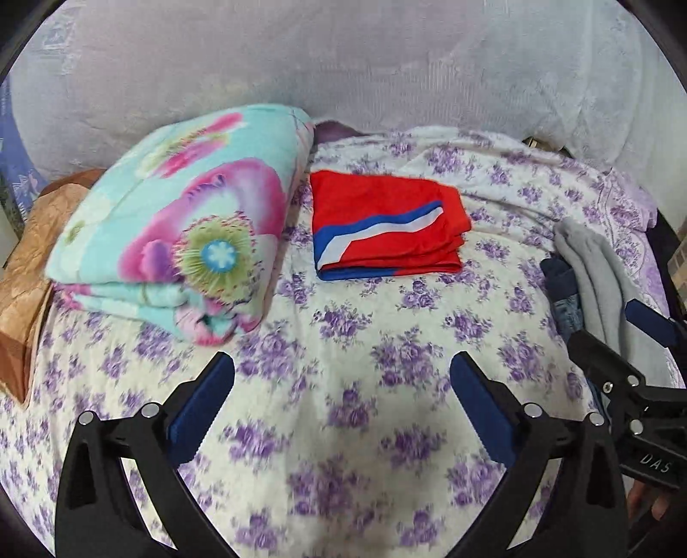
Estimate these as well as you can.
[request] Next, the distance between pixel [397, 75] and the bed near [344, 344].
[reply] about 477 millimetres
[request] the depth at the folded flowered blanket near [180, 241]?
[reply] about 224 millimetres
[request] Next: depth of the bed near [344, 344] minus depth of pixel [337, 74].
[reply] about -94 millimetres
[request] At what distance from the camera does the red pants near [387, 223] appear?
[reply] about 372 millimetres
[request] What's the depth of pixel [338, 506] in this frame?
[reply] about 185 millimetres
